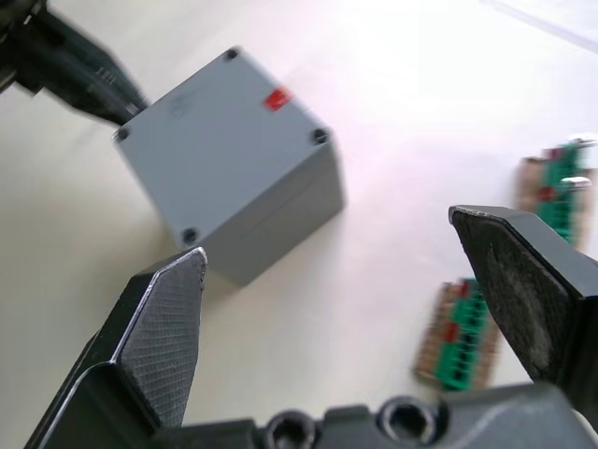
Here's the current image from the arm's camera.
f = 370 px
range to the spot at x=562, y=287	6.0 centimeters
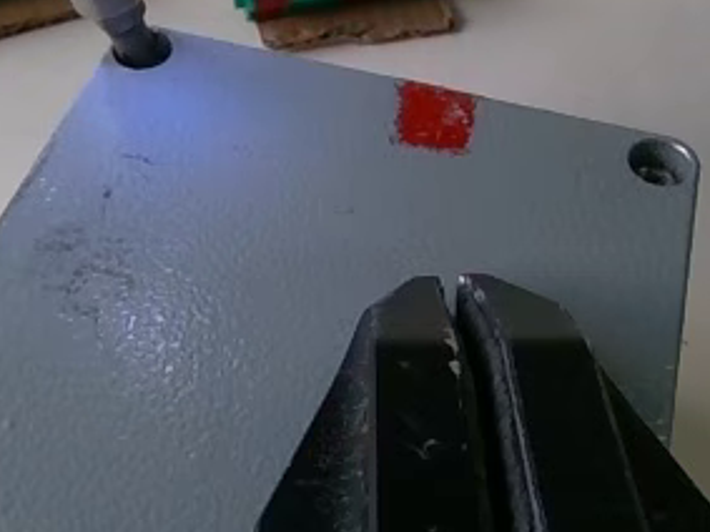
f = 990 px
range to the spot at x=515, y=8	21.6 centimeters
